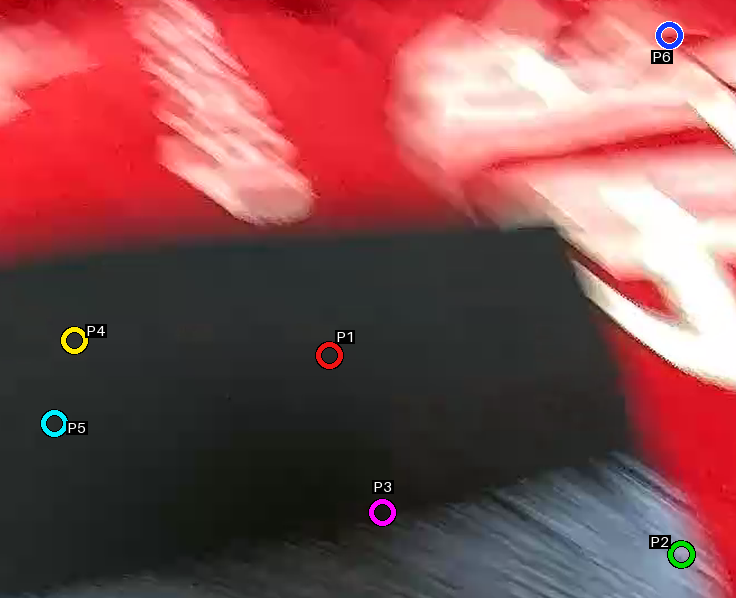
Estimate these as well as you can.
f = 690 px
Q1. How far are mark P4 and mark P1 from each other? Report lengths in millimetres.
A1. 61 millimetres.

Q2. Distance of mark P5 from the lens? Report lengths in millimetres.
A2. 139 millimetres.

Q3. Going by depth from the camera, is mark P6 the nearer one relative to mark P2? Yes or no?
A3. No.

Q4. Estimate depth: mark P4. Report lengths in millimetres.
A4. 152 millimetres.

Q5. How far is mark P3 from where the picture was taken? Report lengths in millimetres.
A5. 134 millimetres.

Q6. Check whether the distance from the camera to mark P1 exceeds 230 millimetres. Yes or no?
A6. No.

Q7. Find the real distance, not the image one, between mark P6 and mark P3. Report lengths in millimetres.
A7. 337 millimetres.

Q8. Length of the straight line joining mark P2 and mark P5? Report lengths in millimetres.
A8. 143 millimetres.

